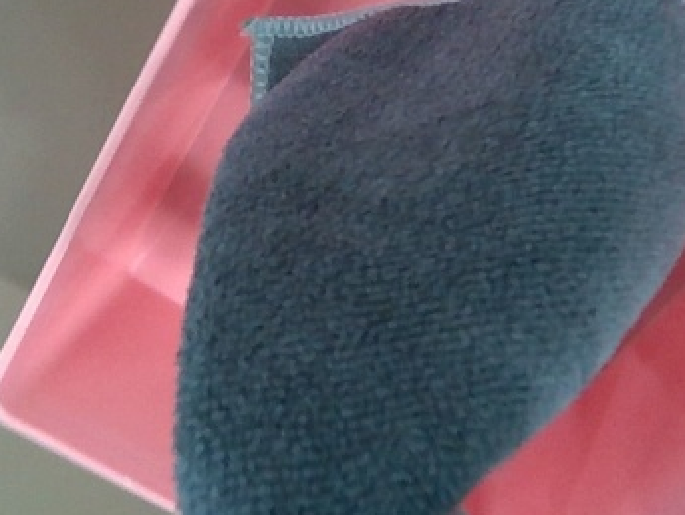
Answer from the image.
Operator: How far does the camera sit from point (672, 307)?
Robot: 13.6 inches
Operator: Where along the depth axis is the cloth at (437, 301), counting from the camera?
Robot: 4.7 inches
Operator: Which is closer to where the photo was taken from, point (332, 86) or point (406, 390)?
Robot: Point (406, 390)
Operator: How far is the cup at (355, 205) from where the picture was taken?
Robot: I can't tell, because I don't see any cup.
